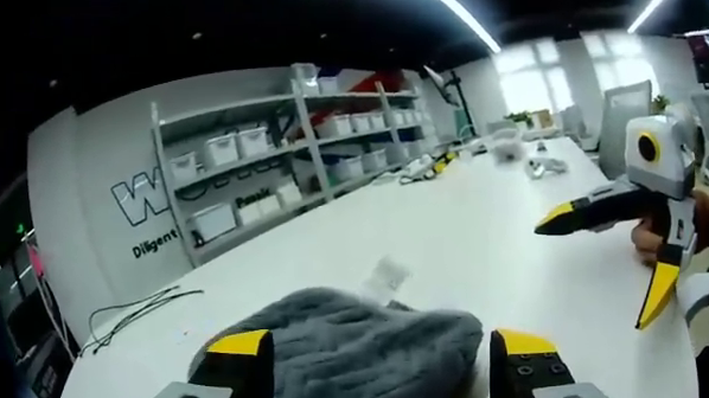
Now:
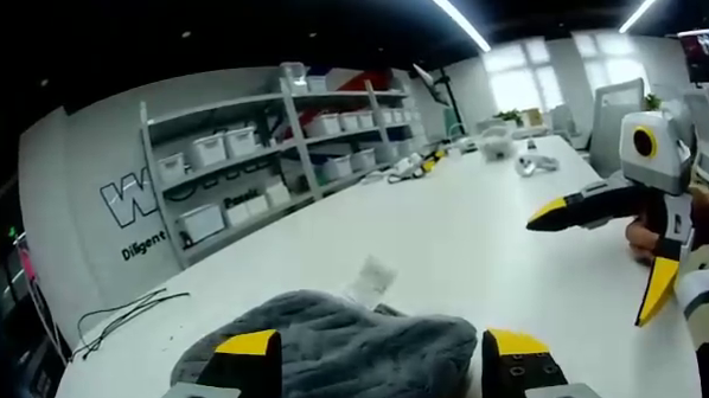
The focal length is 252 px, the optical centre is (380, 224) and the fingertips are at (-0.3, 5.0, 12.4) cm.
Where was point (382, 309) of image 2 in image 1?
[394, 305]
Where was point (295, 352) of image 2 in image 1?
[313, 344]
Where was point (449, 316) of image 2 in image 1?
[457, 310]
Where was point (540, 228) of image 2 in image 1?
[547, 232]
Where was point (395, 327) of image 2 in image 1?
[406, 321]
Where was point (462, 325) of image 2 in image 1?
[469, 318]
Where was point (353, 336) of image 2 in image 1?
[367, 330]
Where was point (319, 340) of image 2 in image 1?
[335, 333]
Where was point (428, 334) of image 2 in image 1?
[437, 328]
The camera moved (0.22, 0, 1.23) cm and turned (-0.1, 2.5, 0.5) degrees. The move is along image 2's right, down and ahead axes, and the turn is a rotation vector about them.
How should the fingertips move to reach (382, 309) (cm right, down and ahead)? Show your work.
Same point in image 1: (394, 305)
Lens distortion: small
Without the rotation = (394, 305) rotated by (0.1, -2.5, -0.5) degrees = (384, 304)
Disparity in y = 304 - 309 = -5 px, too small to triangulate
Depth ≈ 19.2 cm
Right of the camera ≈ 0.1 cm
Down from the camera ≈ 6.8 cm
From the fingertips = (right, down, depth) - fingertips = (0.1, 6.8, 19.2) - (-0.3, 5.0, 12.4) = (0.4, 1.8, 6.8) cm
If I closed now, would that point be between the fingertips? no
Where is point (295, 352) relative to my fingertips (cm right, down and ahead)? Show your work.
Same point in image 1: (313, 344)
Lens distortion: too large to triangulate
Depth ≈ 14.0 cm
Right of the camera ≈ -5.5 cm
Down from the camera ≈ 8.2 cm
From the fingertips = (right, down, depth) - fingertips = (-5.5, 8.2, 14.0) - (-0.3, 5.0, 12.4) = (-5.2, 3.2, 1.6) cm
If I closed now, would that point be between the fingertips? no
